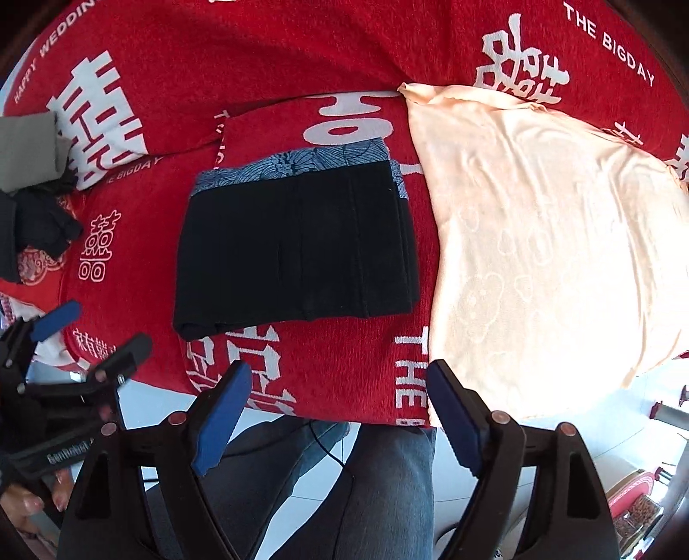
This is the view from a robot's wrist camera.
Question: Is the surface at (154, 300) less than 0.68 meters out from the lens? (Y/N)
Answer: Y.

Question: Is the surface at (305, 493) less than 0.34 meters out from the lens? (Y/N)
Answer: N.

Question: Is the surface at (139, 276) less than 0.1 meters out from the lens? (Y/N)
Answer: N.

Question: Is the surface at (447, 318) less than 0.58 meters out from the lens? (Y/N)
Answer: Y.

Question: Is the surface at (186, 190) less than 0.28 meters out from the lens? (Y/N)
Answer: N.

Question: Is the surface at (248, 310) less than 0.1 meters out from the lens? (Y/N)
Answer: N.

